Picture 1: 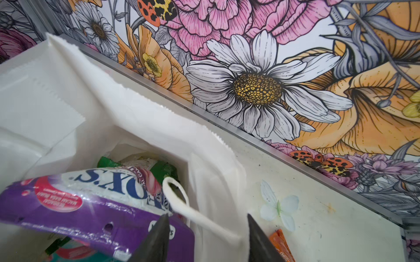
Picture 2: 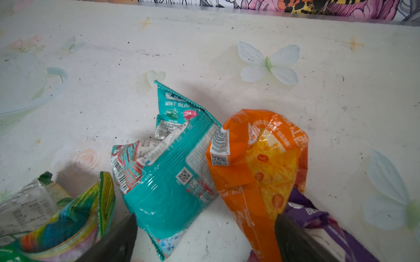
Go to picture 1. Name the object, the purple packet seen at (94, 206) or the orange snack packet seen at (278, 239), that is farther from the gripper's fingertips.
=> orange snack packet
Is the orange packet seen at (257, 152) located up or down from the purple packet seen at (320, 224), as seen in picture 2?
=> up
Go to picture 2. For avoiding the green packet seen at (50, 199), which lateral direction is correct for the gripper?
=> right
